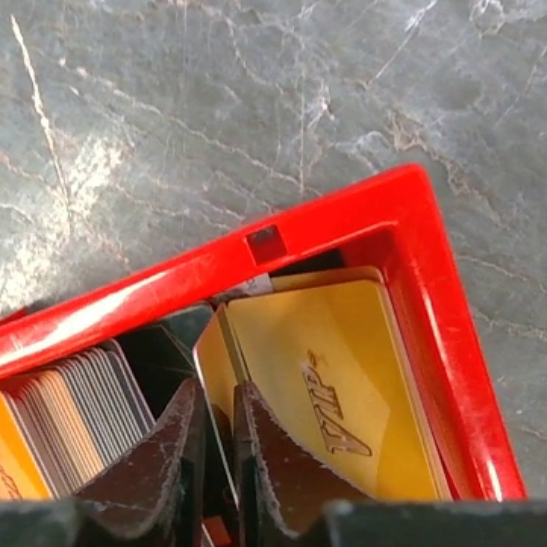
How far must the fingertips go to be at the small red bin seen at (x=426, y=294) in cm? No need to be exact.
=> 6 cm.
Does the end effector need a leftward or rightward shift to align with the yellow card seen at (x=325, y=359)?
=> Right.
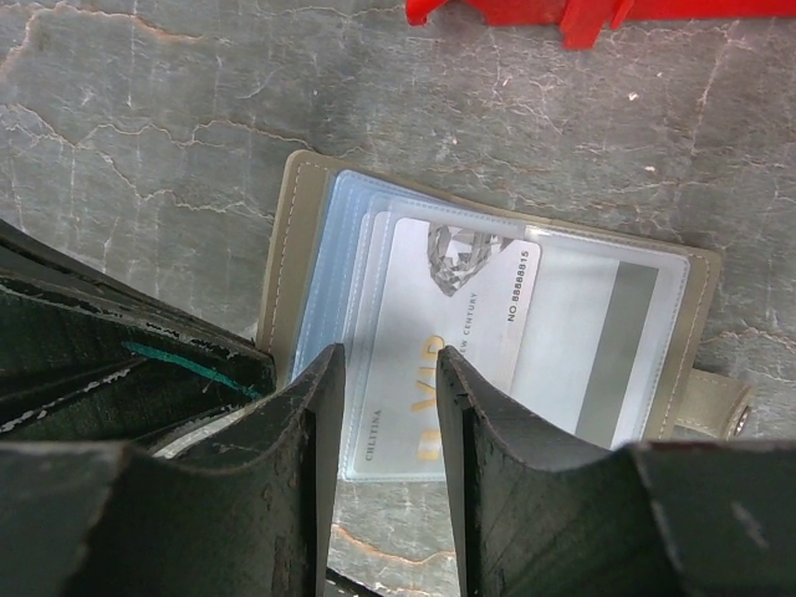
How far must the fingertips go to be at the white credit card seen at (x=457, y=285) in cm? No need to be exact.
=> 4 cm.
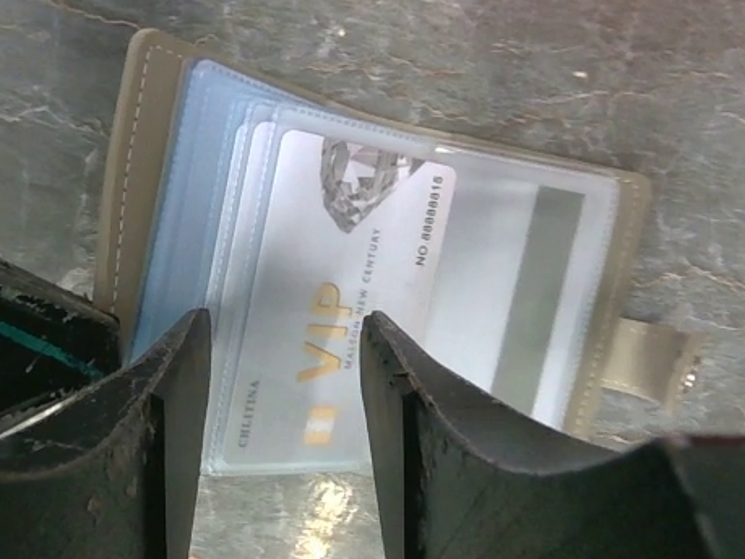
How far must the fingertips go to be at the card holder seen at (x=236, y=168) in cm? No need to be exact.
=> 4 cm.
